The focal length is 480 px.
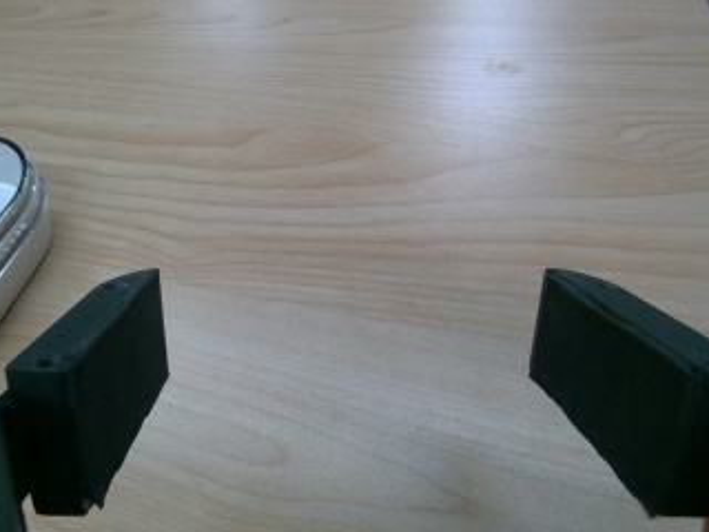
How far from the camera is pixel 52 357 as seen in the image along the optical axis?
60 millimetres

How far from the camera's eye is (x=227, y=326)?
15.7 centimetres

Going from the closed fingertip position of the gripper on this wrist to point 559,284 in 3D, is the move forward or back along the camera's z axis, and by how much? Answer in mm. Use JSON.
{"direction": "back", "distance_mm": 26}

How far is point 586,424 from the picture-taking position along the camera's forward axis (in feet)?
0.271

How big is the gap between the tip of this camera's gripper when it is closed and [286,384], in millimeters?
48

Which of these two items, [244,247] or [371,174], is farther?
[371,174]

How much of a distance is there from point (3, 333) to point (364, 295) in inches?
4.95

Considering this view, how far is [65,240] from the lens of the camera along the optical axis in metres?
0.179

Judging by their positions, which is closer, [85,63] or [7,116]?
[7,116]

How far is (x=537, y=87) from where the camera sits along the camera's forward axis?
22.7 cm

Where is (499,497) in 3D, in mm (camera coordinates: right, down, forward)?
(37, 60, 127)

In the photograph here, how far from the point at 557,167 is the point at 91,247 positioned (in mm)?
184

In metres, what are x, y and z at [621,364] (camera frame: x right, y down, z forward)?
(0.039, 0.015, 0.075)

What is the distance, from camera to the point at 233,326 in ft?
0.514

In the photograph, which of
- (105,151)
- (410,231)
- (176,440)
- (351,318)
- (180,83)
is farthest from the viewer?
(180,83)

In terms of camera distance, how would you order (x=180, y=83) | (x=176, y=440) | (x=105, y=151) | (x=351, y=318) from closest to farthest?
(x=176, y=440) → (x=351, y=318) → (x=105, y=151) → (x=180, y=83)

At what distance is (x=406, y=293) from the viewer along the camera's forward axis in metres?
0.164

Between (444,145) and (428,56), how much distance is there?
0.218ft

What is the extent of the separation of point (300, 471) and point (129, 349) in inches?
2.89

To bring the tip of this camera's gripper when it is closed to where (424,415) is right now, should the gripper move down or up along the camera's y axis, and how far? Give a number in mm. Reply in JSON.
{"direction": "down", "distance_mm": 36}

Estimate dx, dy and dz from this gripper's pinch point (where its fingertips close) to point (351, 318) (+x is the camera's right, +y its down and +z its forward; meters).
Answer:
(0.001, 0.011, 0.045)

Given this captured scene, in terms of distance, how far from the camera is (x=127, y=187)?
0.195 meters

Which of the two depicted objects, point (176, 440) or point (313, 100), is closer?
point (176, 440)

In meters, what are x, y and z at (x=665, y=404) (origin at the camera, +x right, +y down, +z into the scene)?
(0.041, 0.018, 0.068)

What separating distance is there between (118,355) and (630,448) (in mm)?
77

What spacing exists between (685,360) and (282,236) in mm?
134

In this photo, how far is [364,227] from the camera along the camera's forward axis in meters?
0.180
